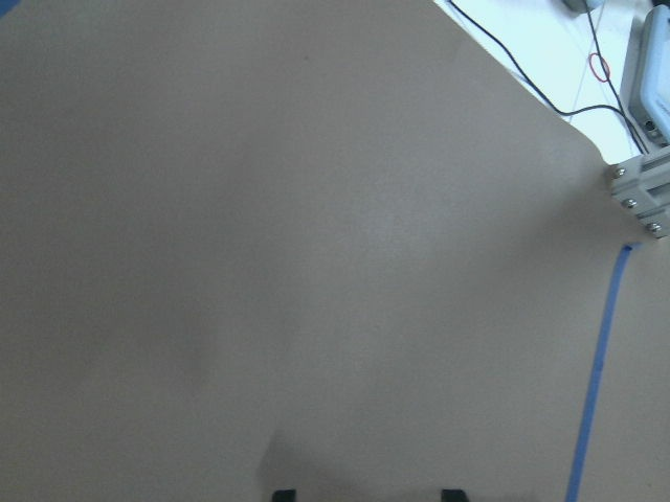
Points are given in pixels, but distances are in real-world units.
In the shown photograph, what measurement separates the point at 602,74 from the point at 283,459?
64.5 centimetres

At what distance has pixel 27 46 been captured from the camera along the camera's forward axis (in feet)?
0.702

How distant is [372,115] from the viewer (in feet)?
0.974

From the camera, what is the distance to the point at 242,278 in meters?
0.234

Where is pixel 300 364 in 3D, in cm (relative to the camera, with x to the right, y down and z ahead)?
(-1.7, 5.4, 23.7)

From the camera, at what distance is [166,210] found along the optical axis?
0.738 feet

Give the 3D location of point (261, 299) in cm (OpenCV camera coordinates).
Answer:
(-3.6, 2.2, 23.6)

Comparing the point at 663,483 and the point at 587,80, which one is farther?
the point at 587,80

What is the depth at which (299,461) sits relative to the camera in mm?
225

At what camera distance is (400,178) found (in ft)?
0.969

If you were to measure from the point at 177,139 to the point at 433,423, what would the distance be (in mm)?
198

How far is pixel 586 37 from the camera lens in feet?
2.097

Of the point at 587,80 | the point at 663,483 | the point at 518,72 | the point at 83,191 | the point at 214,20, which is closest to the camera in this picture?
the point at 83,191

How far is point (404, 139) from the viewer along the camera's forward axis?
304 millimetres

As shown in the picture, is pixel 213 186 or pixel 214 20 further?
pixel 214 20

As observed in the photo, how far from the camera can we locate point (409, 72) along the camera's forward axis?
321 millimetres

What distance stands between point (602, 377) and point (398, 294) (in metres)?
0.173

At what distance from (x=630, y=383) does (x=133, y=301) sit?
13.27 inches

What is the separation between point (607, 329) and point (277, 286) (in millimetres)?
253

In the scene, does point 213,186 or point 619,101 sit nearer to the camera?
point 213,186

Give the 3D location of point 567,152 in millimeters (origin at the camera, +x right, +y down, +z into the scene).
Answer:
(179, -79, 376)

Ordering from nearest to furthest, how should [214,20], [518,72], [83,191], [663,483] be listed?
[83,191] → [214,20] → [663,483] → [518,72]

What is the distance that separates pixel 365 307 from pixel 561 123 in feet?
0.783
